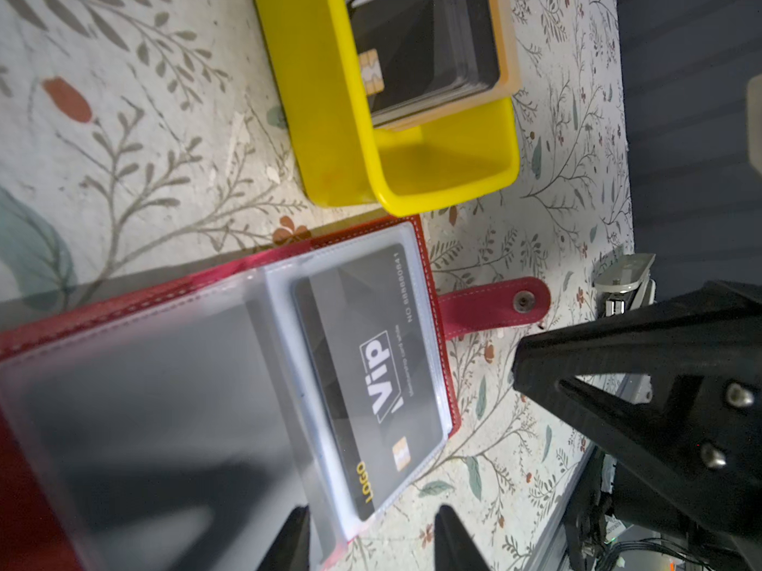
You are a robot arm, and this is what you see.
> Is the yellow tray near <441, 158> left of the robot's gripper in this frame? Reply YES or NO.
NO
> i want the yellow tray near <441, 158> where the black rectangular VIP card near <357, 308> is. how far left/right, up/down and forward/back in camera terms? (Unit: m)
left: 0.037 m, down: 0.065 m and back: 0.037 m
